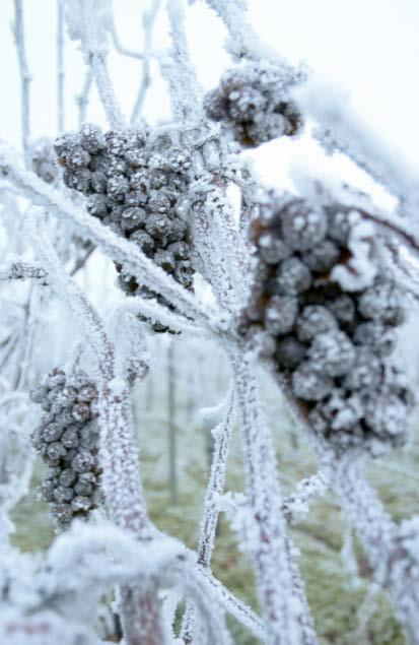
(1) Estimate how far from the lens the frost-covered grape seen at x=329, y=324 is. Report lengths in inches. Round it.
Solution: 11
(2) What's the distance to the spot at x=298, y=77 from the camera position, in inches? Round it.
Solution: 12
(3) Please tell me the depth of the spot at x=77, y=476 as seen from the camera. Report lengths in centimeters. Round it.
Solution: 41
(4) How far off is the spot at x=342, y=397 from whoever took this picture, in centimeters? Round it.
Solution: 29
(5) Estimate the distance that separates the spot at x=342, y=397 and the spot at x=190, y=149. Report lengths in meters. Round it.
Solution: 0.16
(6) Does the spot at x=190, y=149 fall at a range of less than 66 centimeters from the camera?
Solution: Yes
